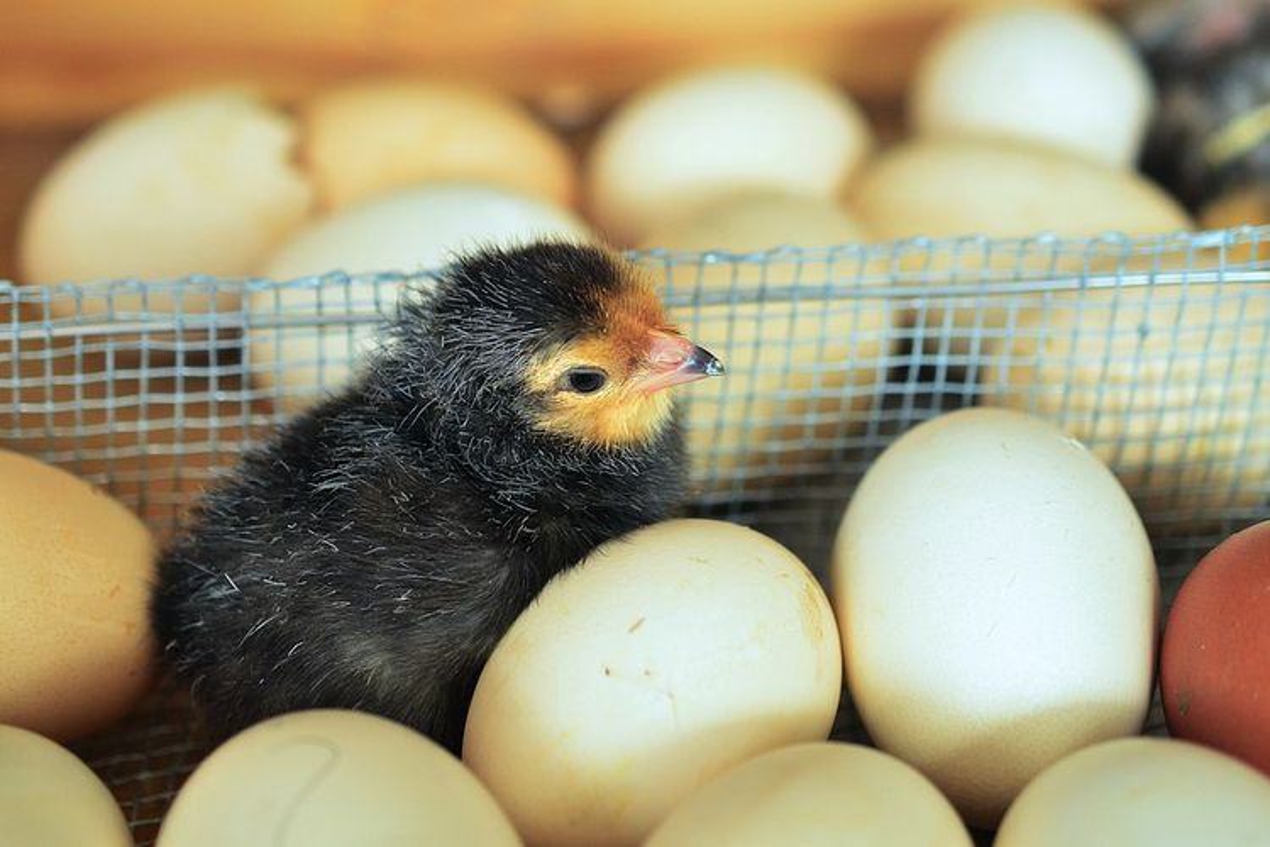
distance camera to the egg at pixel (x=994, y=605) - 29.9 cm
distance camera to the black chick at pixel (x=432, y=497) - 31.7 cm
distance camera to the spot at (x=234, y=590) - 31.6 cm
